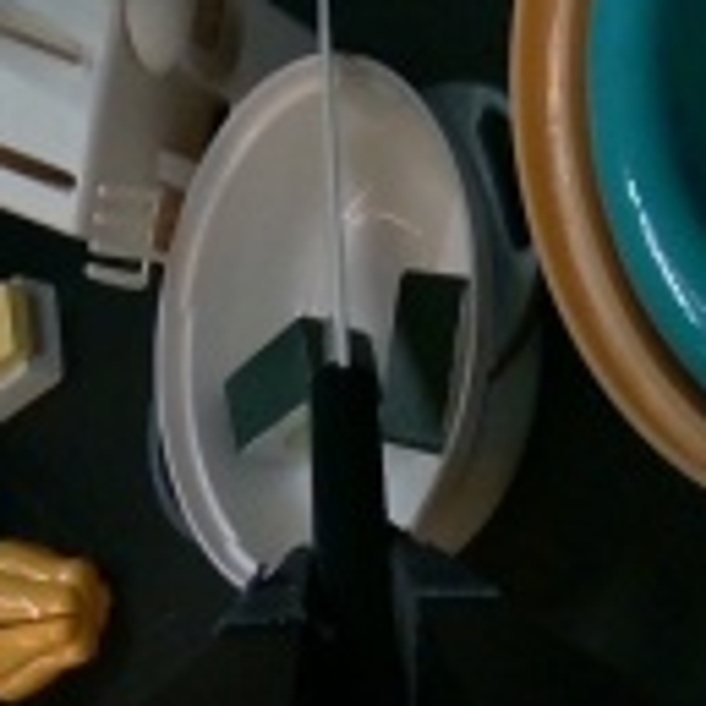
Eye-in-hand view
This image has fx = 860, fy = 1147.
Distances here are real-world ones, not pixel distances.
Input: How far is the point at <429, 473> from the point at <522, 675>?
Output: 11.8 cm.
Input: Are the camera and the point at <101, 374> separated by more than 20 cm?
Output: Yes.
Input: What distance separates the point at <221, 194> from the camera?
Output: 25.5 cm.
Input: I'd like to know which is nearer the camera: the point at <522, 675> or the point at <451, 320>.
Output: The point at <522, 675>.
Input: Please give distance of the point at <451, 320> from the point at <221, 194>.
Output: 7.9 cm.
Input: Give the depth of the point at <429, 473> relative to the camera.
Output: 21.1 cm.
